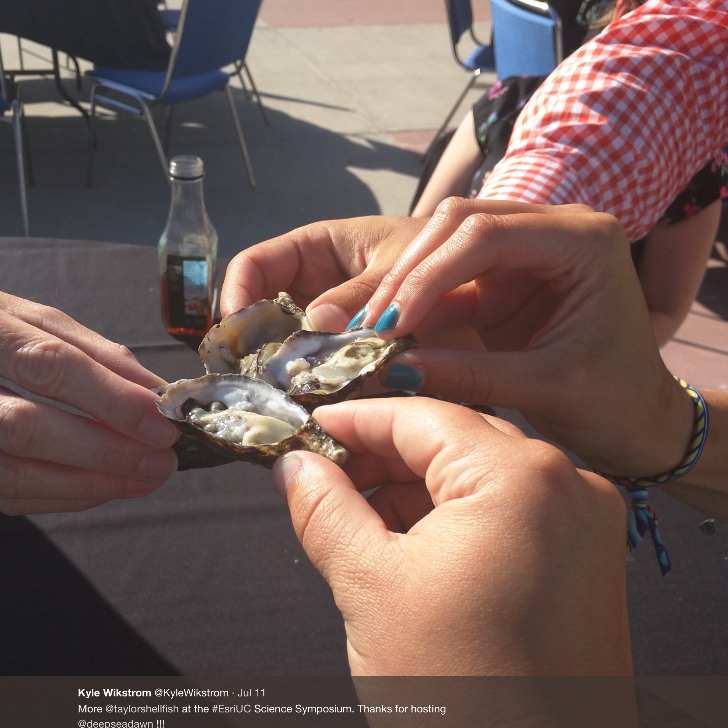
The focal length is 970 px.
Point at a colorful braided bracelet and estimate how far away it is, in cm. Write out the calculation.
Location: (642, 483)
Edge pixels: (630, 552), (700, 392)
Apparent size = sqrt((700 - 630)^2 + (552 - 392)^2) = 175 px
Physical size ≈ 7.4 cm
Distance from the camera = focal length * physical size / apparent size = 970 * 7.4 / 175 = 41.0 cm
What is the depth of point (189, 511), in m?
0.413
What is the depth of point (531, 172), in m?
0.468
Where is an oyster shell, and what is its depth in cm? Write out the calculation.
Location: (240, 423)
Edge pixels: (157, 405), (346, 450)
Apparent size = sqrt((346 - 157)^2 + (450 - 405)^2) = 194 px
Physical size ≈ 8.2 cm
Distance from the camera = focal length * physical size / apparent size = 970 * 8.2 / 194 = 41.0 cm
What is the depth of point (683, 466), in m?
0.426
